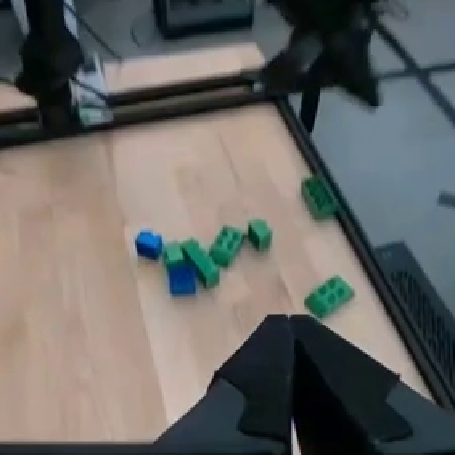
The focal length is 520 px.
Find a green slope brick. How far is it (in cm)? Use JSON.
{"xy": [227, 246], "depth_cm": 70.7}
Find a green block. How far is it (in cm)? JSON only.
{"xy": [323, 206], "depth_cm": 76.3}
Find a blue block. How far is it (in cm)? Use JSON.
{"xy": [148, 240], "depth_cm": 69.3}
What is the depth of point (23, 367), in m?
0.610
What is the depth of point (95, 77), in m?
0.906
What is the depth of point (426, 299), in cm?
101.7
